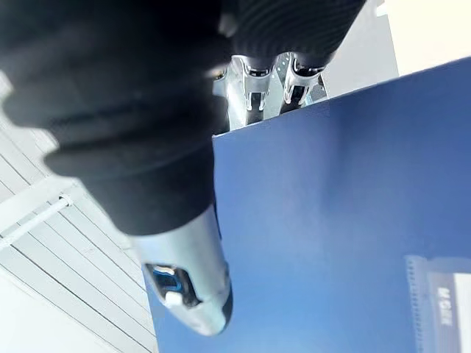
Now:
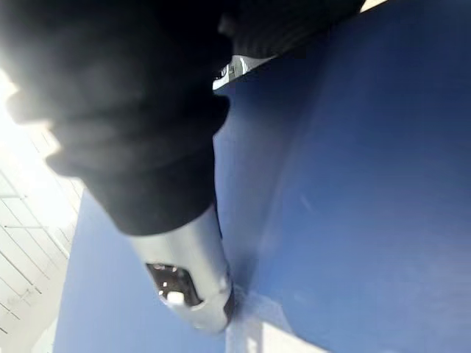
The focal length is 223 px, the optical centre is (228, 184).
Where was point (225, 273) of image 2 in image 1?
on the gripper
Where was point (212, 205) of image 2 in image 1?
on the gripper
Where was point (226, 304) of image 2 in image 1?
on the gripper
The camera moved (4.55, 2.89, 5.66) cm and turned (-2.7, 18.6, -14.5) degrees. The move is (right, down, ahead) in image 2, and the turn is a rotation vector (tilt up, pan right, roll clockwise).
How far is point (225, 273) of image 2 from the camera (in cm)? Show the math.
In image 1: it moves with the camera, so can't triangulate
Estimated depth ≈ 8.3 cm
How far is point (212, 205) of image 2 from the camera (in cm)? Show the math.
In image 1: it moves with the camera, so can't triangulate
Estimated depth ≈ 7.4 cm
